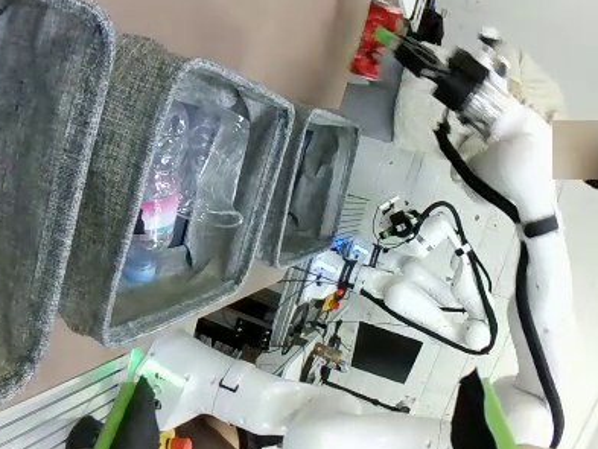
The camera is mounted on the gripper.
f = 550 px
(1) Identify the one closer to the camera: point 189,25 or point 46,297.
Solution: point 46,297
(2) How far do you reckon point 46,297 is from point 143,407, in inches? Just the number.
Solution: 7.4
(3) Estimate the distance from the camera to point 117,151. (Unit: inches) Just the number.
Solution: 13.6
